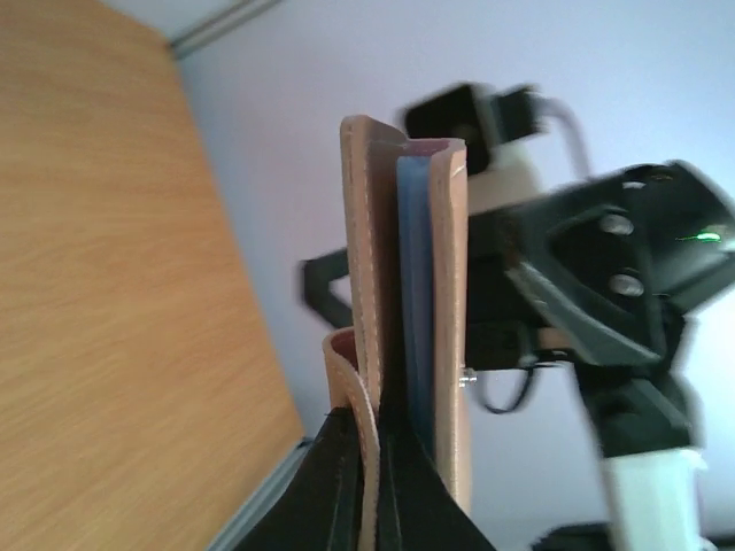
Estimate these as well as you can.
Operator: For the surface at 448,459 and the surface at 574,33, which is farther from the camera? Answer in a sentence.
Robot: It would be the surface at 574,33.
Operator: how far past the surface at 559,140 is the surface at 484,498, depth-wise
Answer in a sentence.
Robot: The gap is 11.2 centimetres.
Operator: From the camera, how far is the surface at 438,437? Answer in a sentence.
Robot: That's 7.9 centimetres.
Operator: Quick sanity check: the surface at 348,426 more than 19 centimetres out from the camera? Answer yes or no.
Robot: no
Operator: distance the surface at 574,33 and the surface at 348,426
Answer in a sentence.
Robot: The distance is about 69.1 centimetres.
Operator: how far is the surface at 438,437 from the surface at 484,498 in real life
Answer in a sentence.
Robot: That's roughly 76.6 centimetres.
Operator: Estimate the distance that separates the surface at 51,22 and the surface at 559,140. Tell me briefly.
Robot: Best guess: 65.6 centimetres.
